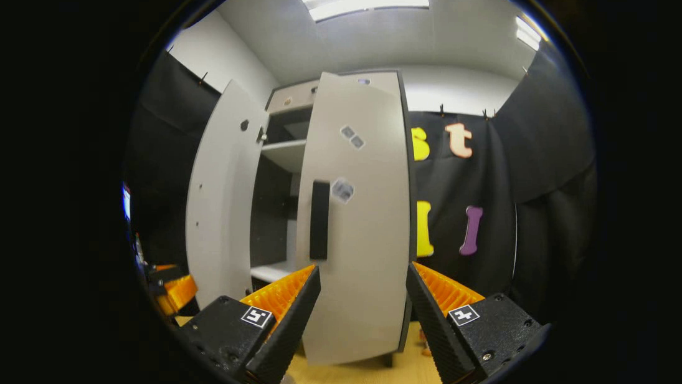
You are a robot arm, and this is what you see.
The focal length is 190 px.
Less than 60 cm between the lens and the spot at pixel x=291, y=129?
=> no
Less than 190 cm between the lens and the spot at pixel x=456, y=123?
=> yes
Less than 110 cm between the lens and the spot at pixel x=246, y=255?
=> yes
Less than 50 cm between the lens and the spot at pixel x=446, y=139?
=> no
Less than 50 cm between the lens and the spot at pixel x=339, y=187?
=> yes
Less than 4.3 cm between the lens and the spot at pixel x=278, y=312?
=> no
